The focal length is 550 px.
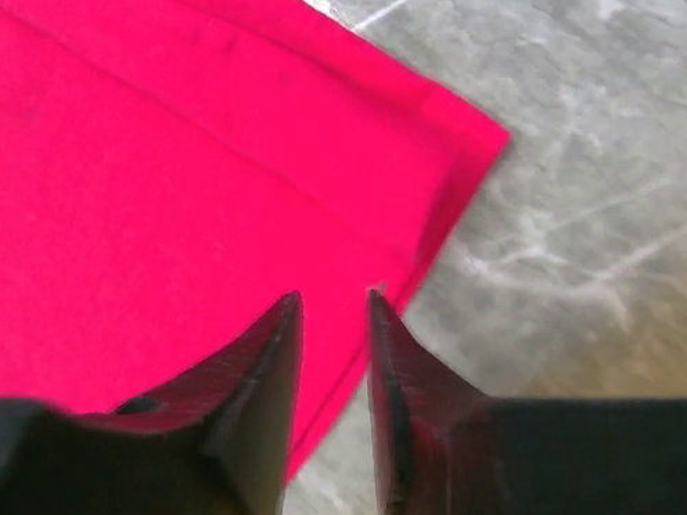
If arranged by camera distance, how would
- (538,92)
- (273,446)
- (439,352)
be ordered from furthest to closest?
(439,352), (538,92), (273,446)

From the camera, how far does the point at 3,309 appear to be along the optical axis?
8.96 inches

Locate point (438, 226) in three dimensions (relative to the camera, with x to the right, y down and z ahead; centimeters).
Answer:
(3.4, -1.1, 19.3)

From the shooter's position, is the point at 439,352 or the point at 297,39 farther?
the point at 439,352

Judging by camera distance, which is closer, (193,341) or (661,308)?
(661,308)

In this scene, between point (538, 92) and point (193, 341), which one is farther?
point (193, 341)

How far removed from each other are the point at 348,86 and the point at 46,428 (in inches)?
6.45

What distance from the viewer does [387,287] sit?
20.0 centimetres

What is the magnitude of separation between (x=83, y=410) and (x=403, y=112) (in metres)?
0.180

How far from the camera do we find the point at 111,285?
0.715 ft

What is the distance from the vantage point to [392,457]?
7.8cm

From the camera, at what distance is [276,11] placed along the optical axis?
183 millimetres

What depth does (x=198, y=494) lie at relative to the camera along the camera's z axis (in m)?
0.062

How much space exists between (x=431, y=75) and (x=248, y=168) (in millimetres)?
73

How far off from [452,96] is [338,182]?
48mm

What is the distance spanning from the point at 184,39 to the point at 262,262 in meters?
0.084

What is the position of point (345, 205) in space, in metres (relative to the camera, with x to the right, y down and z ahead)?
(0.001, -0.018, 0.192)

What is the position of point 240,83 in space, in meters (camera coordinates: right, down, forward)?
(-0.036, -0.060, 0.187)

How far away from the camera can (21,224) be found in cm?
21.8

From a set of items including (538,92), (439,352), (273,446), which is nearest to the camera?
(273,446)

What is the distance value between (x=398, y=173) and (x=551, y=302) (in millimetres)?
72

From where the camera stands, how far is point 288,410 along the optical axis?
0.443 ft

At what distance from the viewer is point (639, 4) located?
0.557 feet
